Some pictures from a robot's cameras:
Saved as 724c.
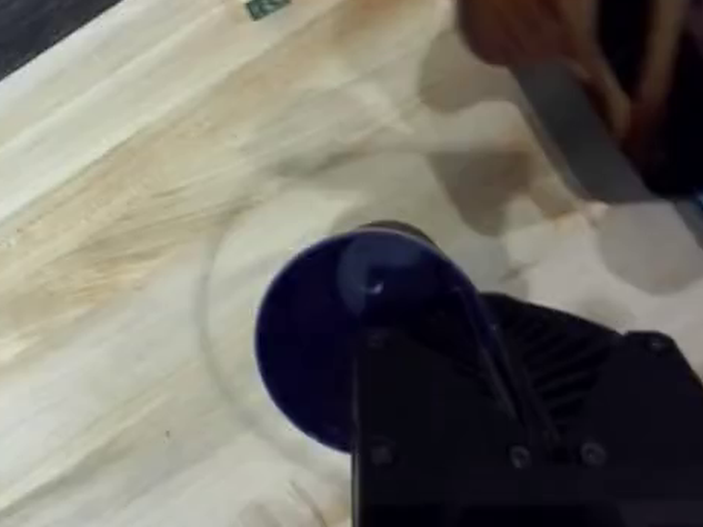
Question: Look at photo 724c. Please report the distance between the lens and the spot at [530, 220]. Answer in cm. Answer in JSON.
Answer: {"result_cm": 38.7}

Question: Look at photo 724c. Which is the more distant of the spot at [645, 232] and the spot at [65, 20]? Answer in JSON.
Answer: {"result": "spot at [65, 20]"}

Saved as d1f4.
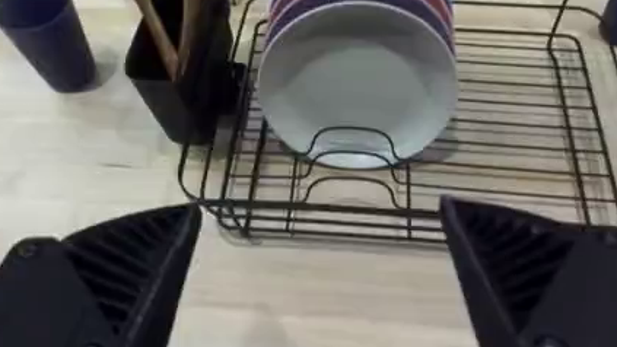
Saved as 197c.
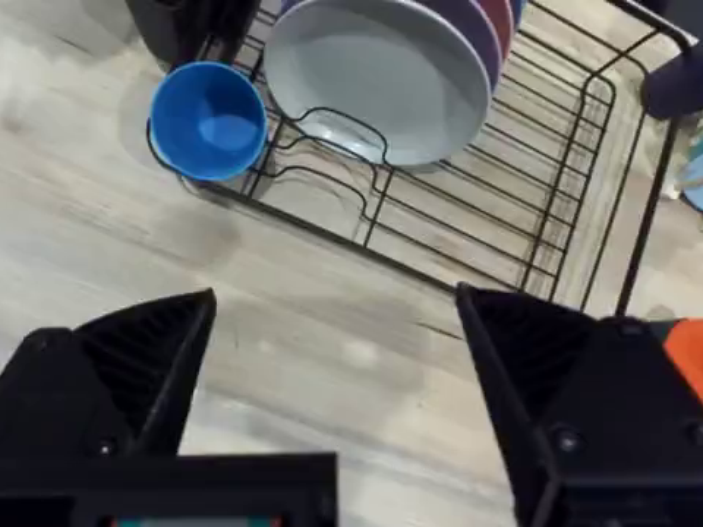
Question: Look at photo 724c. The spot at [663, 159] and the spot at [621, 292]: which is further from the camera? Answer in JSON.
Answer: {"result": "spot at [621, 292]"}

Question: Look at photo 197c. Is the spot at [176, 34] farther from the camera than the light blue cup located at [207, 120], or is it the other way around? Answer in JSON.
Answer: {"result": "light blue cup located at [207, 120]"}

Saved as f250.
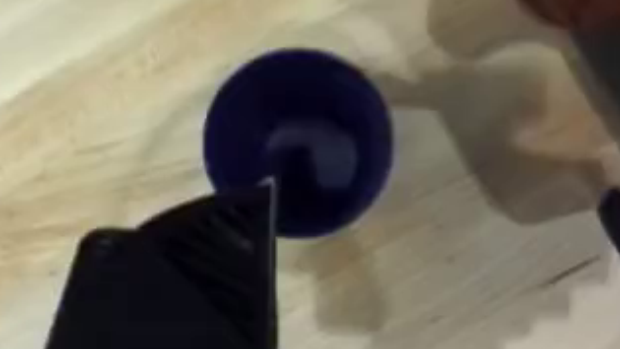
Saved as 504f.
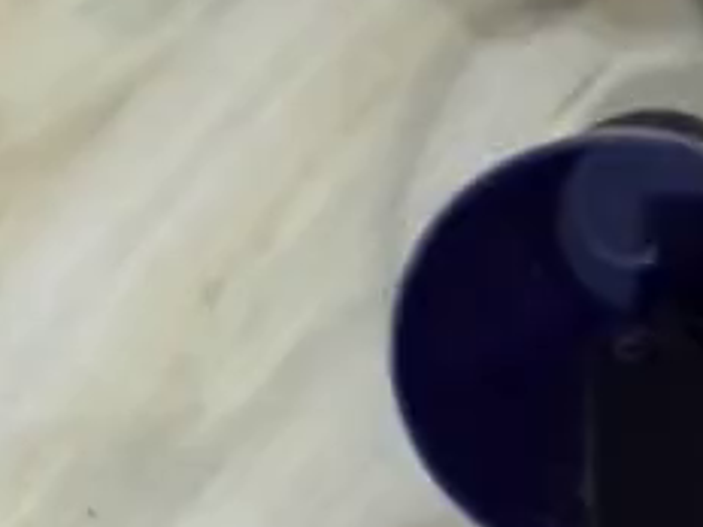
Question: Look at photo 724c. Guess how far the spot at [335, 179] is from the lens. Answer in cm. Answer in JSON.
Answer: {"result_cm": 39.3}

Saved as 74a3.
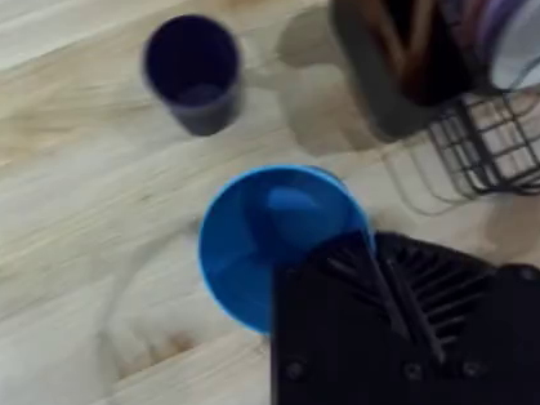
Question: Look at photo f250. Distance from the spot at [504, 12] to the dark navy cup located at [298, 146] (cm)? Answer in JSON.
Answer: {"result_cm": 13.4}

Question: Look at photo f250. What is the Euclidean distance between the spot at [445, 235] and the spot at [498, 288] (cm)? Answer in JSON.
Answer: {"result_cm": 3.8}

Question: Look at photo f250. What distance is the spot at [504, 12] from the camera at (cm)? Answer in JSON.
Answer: {"result_cm": 38.2}

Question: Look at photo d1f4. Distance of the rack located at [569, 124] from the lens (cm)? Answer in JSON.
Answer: {"result_cm": 54.9}

